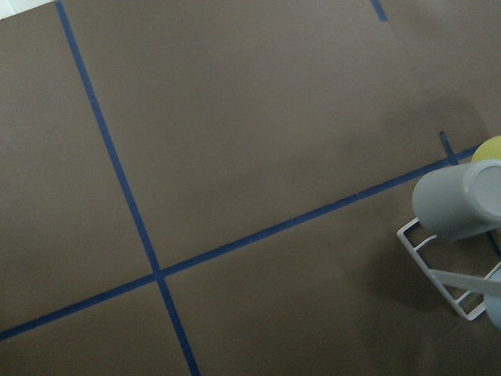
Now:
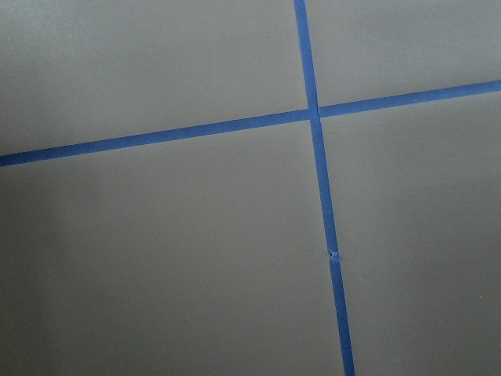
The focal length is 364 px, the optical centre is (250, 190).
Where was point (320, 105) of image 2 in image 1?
[161, 268]
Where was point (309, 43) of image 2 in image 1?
[144, 226]
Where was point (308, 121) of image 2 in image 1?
[156, 282]
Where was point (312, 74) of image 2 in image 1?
[151, 248]
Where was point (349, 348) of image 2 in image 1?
out of view
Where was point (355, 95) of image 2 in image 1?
[186, 256]
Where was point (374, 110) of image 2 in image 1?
[202, 263]
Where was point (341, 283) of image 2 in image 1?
out of view
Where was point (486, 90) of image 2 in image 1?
[280, 229]
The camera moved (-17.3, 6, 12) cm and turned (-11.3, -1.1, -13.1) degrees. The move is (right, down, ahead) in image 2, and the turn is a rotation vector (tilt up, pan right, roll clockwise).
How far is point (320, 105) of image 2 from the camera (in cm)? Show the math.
In image 1: (161, 268)
Lens distortion: small
Corrected for the turn = (161, 268) rotated by (11.3, 1.1, 13.1) degrees = (163, 175)
Disparity in x = 163 - 320 = -157 px
Pixels from centre = 163 - 250 = -87 px
Depth = (focal length * move right - pixels from centre * move ahead) / disparity = (364 * (-17.3) - (-87) * 12) / (-157) = (-6297.2 - (-1044)) / (-157) = -5253.2 / (-157) = 33.5 cm
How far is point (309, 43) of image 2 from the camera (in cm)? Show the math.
In image 1: (144, 226)
Lens distortion: small
Corrected for the turn = (144, 226) rotated by (11.3, 1.1, 13.1) degrees = (154, 130)
Disparity in x = 154 - 309 = -155 px
Pixels from centre = 154 - 250 = -96 px
Depth = (focal length * move right - pixels from centre * move ahead) / disparity = (364 * (-17.3) - (-96) * 12) / (-155) = (-6297.2 - (-1152)) / (-155) = -5145.2 / (-155) = 33.2 cm
